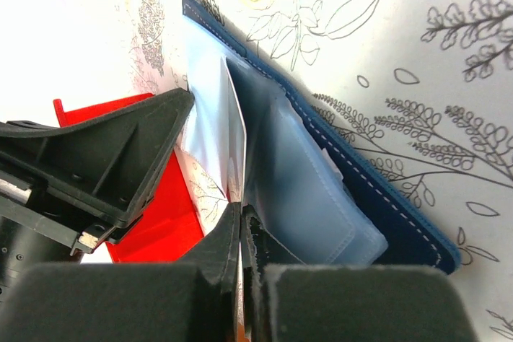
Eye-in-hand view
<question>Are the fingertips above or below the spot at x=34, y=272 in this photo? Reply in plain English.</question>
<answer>In the photo, the fingertips are above the spot at x=34, y=272.</answer>
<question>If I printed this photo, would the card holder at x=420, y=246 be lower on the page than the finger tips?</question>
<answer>Yes.</answer>
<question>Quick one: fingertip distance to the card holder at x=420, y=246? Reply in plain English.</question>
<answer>The gap between the jaw tips and the card holder at x=420, y=246 is about 8 centimeters.</answer>
